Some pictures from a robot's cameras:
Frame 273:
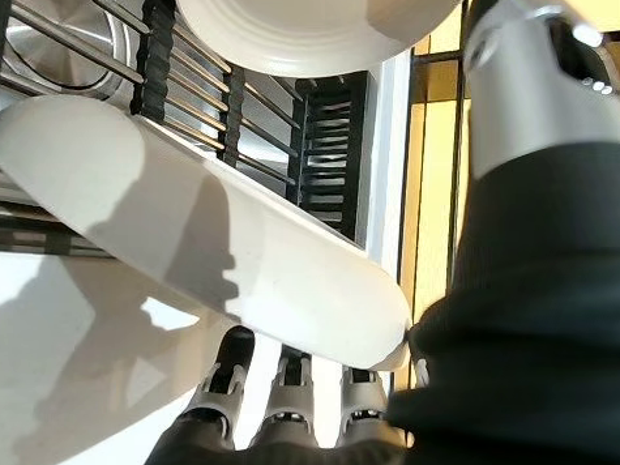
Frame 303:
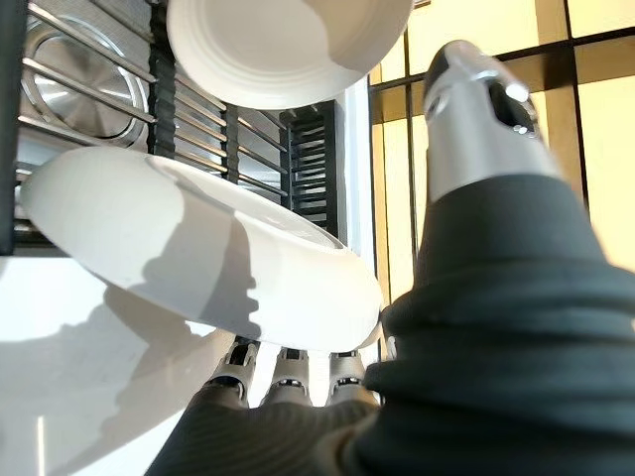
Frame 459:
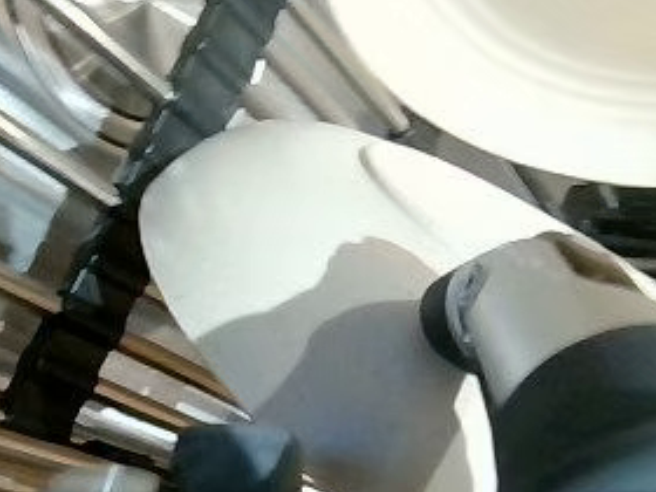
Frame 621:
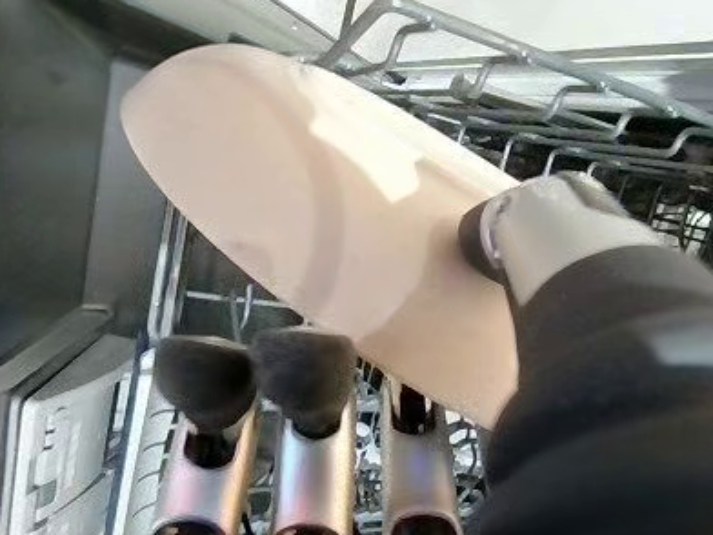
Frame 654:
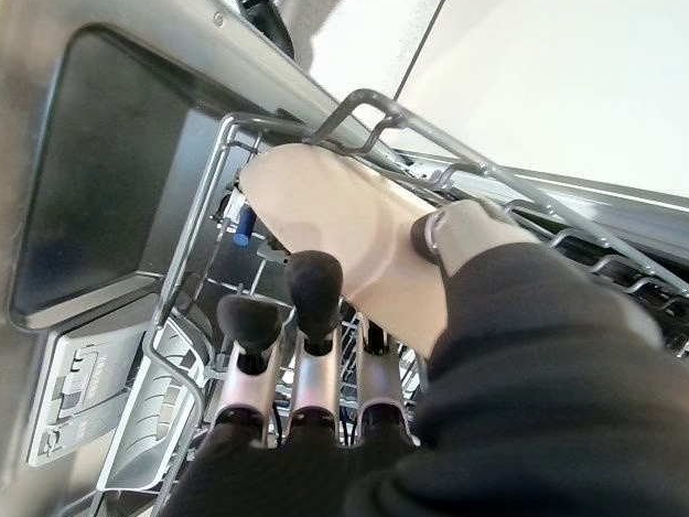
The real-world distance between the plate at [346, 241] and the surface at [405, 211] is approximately 2.5 centimetres.
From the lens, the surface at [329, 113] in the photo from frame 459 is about 22.9 centimetres away.
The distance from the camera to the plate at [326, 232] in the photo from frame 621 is 11.9 centimetres.
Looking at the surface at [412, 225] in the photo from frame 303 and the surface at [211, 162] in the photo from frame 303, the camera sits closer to the surface at [211, 162] in the photo from frame 303.
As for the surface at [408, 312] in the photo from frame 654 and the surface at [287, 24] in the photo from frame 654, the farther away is the surface at [287, 24] in the photo from frame 654.
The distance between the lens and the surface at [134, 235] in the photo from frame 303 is 8.3 centimetres.
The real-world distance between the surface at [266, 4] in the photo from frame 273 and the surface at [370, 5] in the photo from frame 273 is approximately 7.3 centimetres.
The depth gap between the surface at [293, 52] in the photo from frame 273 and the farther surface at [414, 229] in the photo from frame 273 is 16.2 centimetres.
